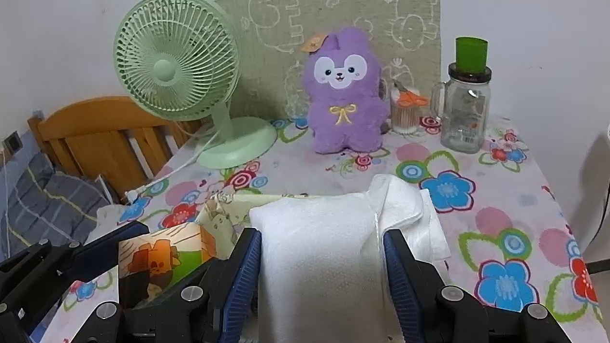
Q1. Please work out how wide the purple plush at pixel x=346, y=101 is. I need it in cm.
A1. 12.2 centimeters

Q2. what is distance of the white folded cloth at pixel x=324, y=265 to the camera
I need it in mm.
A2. 109 millimeters

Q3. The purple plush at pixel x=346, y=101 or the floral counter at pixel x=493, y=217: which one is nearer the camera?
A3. The floral counter

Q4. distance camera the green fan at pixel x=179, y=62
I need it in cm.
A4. 37.2 centimeters

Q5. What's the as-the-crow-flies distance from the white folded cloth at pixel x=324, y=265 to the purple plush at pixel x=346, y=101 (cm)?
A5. 39.6 centimeters

